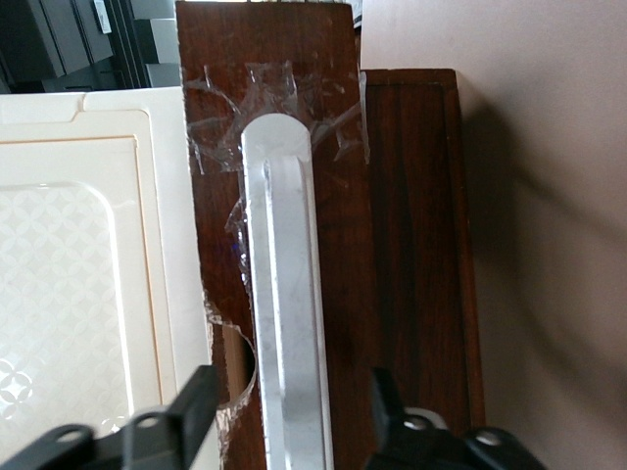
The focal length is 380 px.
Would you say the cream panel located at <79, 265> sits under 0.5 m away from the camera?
Yes.
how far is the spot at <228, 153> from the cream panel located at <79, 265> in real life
Approx. 0.182 m.
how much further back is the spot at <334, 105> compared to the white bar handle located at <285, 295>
Approx. 0.030 m.
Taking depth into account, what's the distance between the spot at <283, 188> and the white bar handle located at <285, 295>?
Approx. 0.041 m.
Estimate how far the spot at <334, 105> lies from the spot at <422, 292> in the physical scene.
Approx. 0.178 m.
